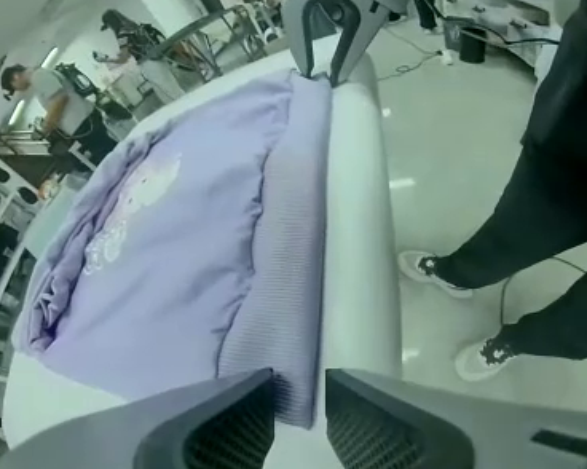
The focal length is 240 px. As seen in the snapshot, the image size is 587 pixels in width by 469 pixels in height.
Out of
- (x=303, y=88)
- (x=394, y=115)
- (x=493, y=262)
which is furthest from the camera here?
(x=394, y=115)

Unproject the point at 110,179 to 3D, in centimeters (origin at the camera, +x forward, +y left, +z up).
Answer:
(31.7, 27.9, 8.8)

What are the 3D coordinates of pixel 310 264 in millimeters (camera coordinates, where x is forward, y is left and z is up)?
(140, -10, -17)

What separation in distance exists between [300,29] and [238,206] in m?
0.196

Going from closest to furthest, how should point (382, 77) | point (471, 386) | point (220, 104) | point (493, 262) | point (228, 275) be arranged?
point (228, 275) → point (220, 104) → point (493, 262) → point (471, 386) → point (382, 77)

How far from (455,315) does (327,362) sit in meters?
0.877

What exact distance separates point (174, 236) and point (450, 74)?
223.7cm

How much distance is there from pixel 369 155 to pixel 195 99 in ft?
1.460

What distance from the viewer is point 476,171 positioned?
1.021 metres

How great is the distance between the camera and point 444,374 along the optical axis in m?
0.650

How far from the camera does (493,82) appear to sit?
1.286m

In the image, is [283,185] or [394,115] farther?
[394,115]

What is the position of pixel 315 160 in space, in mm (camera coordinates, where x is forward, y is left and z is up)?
(183, -16, 58)

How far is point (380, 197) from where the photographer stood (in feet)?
0.522

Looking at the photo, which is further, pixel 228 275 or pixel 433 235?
pixel 433 235

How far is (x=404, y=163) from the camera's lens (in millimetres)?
1218

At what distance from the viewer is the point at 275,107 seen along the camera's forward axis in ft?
0.856

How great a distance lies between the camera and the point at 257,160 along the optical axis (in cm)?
20.9

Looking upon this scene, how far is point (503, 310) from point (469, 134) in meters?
0.998

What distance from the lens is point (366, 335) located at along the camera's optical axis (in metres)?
0.112

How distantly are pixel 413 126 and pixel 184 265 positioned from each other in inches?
62.42

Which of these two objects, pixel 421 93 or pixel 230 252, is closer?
pixel 230 252

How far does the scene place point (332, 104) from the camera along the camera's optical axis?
8.99 inches
